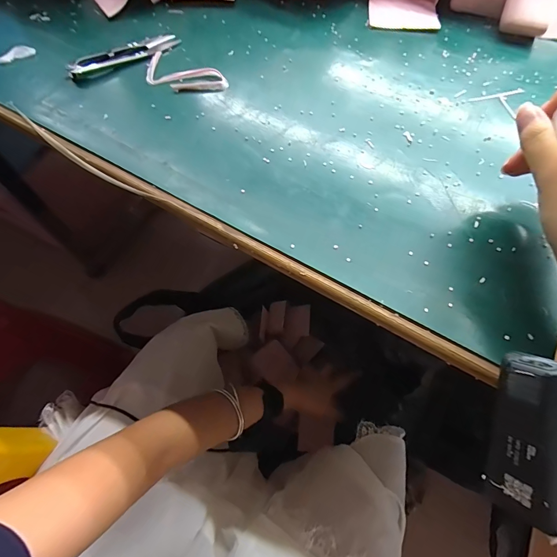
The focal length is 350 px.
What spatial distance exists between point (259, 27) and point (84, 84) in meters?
0.174

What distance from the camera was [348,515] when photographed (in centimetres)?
38.9

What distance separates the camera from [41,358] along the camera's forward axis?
2.420 ft

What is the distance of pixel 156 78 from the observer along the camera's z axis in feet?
1.009

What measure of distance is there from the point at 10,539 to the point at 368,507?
34.2 centimetres

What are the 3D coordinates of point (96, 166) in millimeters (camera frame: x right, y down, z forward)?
(-138, -85, 265)

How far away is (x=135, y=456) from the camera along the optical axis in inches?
11.81

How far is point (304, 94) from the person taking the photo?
1.000ft

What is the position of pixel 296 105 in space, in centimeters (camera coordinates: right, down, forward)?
(1.5, -14.8, 29.9)

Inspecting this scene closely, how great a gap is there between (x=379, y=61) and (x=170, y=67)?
0.193 metres

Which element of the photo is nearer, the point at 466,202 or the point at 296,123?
the point at 466,202

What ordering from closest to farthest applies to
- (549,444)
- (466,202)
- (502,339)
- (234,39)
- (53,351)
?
(549,444)
(502,339)
(466,202)
(234,39)
(53,351)

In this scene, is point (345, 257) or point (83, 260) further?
point (83, 260)

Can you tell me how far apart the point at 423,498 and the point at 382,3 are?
0.877 meters

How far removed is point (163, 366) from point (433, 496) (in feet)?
2.153

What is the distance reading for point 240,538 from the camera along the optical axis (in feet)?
1.297

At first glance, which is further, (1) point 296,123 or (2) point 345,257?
(1) point 296,123

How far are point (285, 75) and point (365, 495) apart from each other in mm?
450

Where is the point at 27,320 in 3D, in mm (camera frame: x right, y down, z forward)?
(-469, 78, 654)

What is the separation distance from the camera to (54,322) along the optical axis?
0.734 m

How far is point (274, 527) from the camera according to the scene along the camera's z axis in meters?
0.399

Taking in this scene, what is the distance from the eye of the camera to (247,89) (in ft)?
1.002

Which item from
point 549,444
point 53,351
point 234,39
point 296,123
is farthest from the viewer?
point 53,351
